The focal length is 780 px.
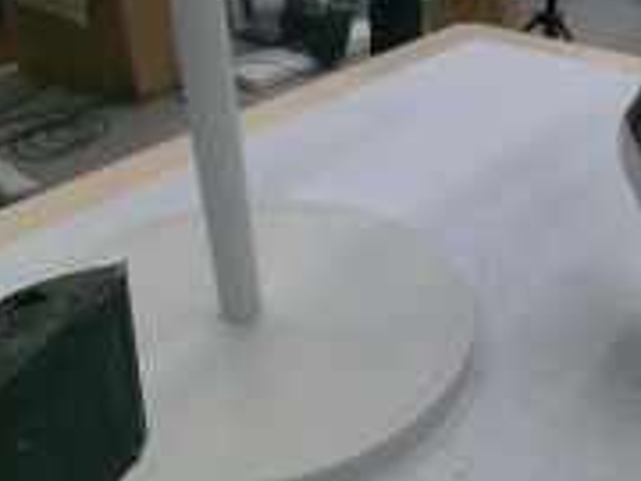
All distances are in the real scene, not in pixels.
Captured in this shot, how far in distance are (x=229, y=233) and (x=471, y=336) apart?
0.369 ft

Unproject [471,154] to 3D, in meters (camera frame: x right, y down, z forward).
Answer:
(0.103, -0.058, 0.513)

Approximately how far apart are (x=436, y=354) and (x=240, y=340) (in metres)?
0.085

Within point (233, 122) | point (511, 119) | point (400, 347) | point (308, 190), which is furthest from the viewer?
point (511, 119)

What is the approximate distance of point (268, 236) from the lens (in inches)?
16.28

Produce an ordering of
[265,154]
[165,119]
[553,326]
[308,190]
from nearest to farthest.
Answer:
[553,326] → [308,190] → [265,154] → [165,119]

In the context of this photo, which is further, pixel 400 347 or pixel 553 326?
pixel 553 326

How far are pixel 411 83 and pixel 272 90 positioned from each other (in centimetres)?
173.8

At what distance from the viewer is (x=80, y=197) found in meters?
0.496

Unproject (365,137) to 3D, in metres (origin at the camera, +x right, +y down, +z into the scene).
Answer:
(0.033, -0.072, 0.542)

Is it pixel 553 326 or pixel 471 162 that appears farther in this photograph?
pixel 471 162

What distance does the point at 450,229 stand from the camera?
0.431 m

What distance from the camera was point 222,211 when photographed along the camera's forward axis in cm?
32.3

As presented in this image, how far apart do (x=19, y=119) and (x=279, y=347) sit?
2066 millimetres

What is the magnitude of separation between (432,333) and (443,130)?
247 mm

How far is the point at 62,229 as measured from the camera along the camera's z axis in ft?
1.503

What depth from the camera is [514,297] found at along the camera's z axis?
37.3 cm

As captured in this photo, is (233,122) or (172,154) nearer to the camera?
(233,122)

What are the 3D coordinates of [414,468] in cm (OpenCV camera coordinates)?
(3.6, 8.6, 28.7)

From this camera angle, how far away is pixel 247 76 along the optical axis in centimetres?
234.4

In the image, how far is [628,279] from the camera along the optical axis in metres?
0.381

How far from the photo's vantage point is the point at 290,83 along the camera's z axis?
235.3 cm

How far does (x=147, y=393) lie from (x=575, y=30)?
2.822 meters
